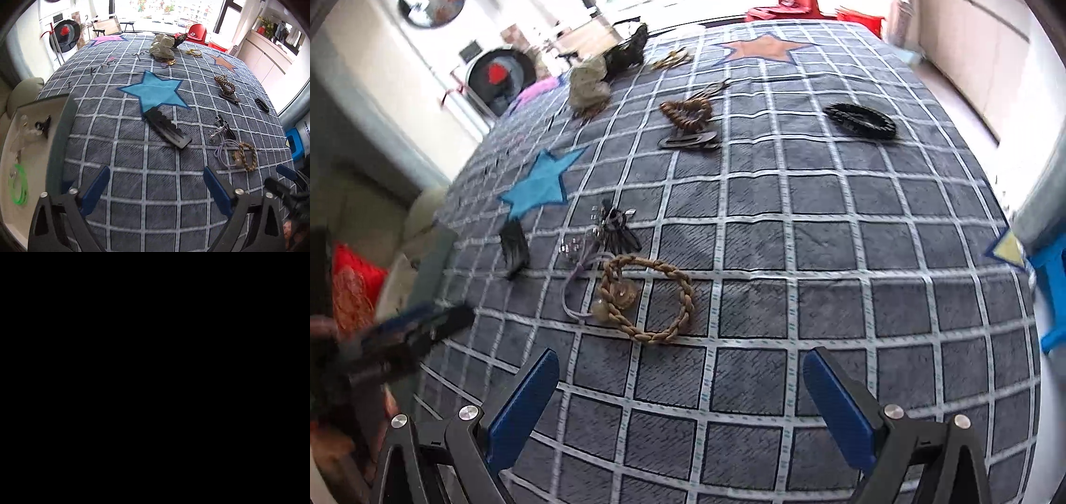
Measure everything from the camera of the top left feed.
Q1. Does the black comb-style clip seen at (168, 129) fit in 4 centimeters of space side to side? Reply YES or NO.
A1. YES

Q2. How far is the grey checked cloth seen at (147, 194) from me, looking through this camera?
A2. ~0.130 meters

